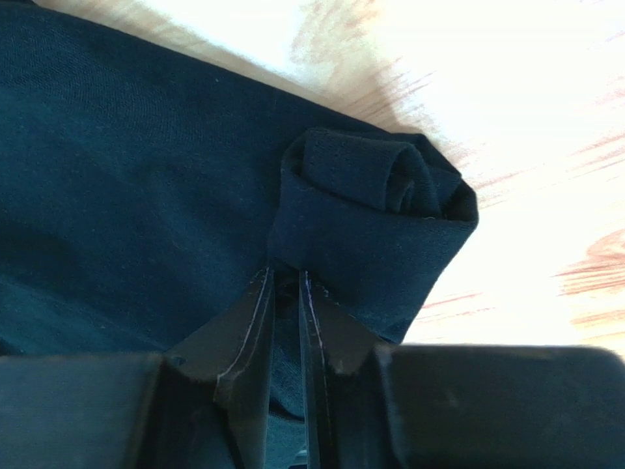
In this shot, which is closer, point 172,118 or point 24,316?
point 172,118

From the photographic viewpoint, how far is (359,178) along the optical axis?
0.396ft

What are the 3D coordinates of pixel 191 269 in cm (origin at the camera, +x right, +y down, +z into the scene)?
(-4.8, 1.4, 16.3)

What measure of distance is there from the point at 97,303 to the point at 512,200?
0.548 feet

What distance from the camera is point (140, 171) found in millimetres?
144

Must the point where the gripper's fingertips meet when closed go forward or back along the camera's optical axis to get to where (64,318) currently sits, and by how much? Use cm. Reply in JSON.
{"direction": "forward", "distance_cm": 3.8}

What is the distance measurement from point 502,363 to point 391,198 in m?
0.09

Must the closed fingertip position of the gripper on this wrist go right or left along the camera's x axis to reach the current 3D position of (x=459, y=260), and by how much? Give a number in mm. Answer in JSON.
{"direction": "right", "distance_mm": 63}

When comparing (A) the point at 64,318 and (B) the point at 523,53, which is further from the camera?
(A) the point at 64,318

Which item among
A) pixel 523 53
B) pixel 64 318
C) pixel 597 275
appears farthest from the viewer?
pixel 64 318

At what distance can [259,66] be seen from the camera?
0.13 meters

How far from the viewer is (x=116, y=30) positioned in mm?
124

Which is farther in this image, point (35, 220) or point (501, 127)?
point (35, 220)

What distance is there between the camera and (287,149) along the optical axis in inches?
5.11

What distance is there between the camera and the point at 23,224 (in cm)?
16.2

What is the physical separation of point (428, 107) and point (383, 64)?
0.063ft

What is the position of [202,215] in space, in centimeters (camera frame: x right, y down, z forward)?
(-4.0, -0.7, 14.9)

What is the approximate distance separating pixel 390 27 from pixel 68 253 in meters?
0.15

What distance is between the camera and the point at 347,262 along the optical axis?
0.13m

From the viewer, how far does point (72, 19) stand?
12.1 cm

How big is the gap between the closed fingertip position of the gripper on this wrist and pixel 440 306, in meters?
0.06

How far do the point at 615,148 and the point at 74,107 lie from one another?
169 millimetres

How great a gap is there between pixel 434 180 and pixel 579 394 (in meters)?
0.10

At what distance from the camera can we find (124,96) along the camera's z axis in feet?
0.42

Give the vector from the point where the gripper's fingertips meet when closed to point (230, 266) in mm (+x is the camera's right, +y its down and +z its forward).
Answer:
(-21, -4, 8)

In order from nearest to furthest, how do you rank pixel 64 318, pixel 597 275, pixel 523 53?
pixel 523 53 → pixel 597 275 → pixel 64 318

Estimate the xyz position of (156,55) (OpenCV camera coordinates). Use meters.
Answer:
(-0.048, -0.055, 0.125)
